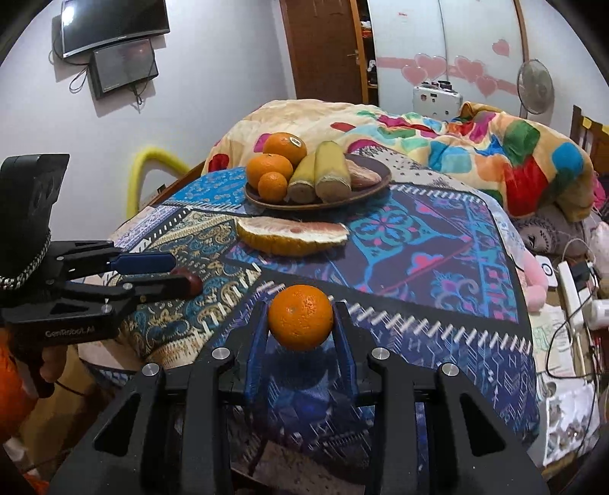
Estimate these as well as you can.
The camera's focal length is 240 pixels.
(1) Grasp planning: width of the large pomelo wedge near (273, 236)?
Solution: Maybe 1.3 inches.
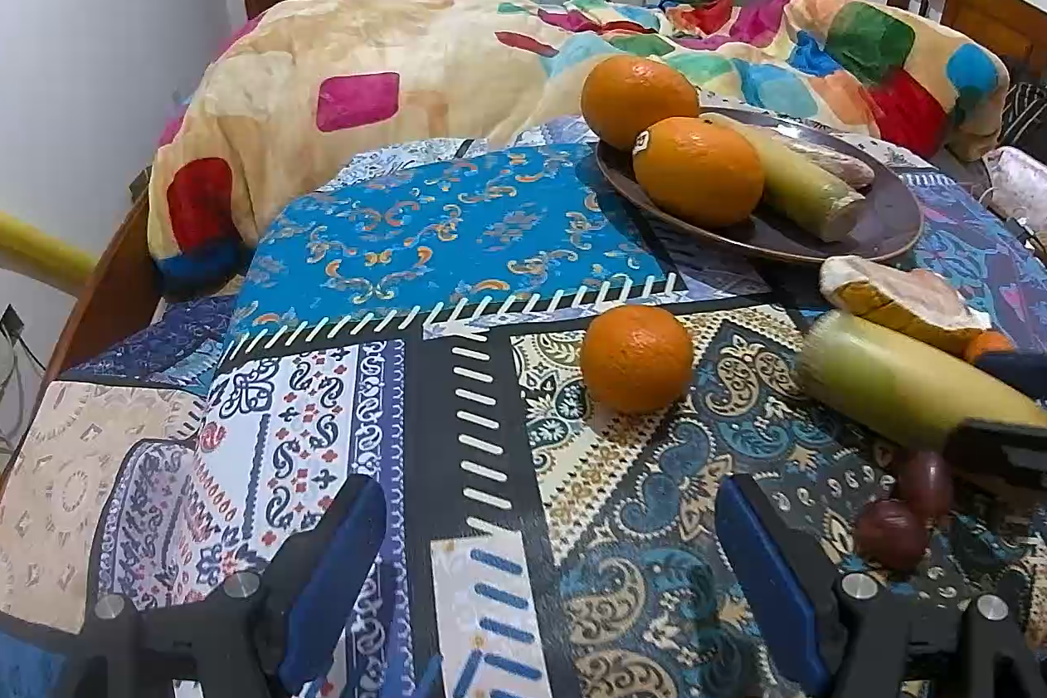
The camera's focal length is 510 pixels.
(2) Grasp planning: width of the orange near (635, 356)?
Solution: Maybe 1.4 inches.
